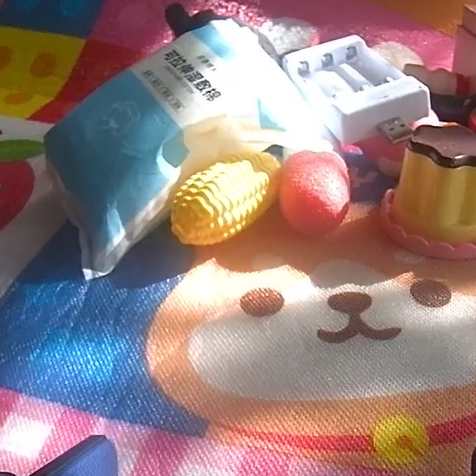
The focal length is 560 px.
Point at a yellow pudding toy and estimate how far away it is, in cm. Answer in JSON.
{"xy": [447, 187], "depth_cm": 21.5}
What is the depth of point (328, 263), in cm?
22.5
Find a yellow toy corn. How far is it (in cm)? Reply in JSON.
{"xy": [224, 199], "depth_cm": 21.5}
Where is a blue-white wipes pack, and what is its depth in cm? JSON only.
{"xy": [141, 133], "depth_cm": 21.3}
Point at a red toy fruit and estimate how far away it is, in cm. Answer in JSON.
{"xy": [314, 188], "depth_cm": 22.6}
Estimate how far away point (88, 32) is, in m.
0.370
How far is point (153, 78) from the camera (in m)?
0.226
